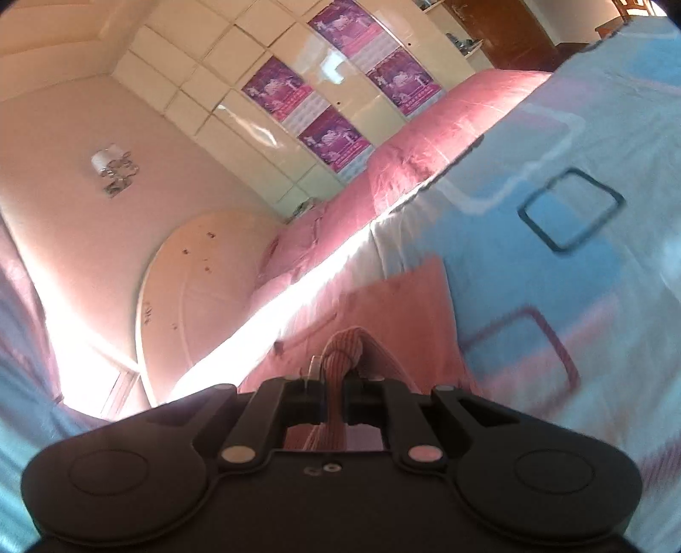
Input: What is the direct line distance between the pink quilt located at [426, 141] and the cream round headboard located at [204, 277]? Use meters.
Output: approximately 1.31 meters
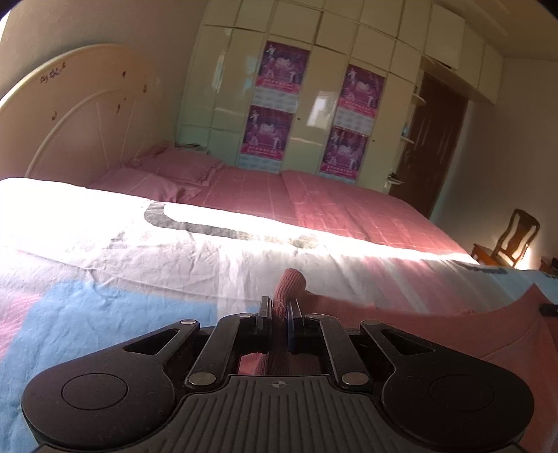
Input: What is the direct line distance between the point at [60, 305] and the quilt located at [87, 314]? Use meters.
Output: approximately 0.03 meters
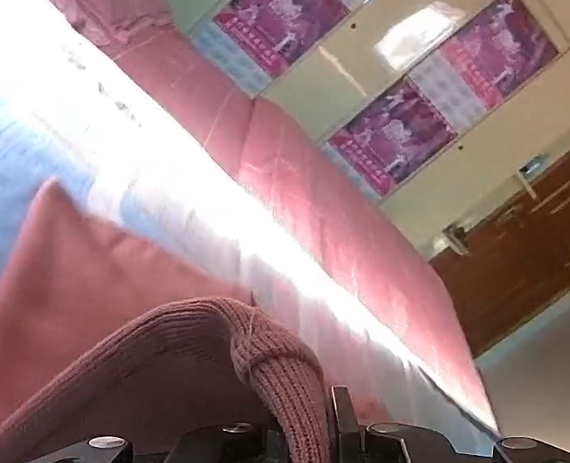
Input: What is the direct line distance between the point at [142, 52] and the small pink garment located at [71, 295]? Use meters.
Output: approximately 1.43 meters
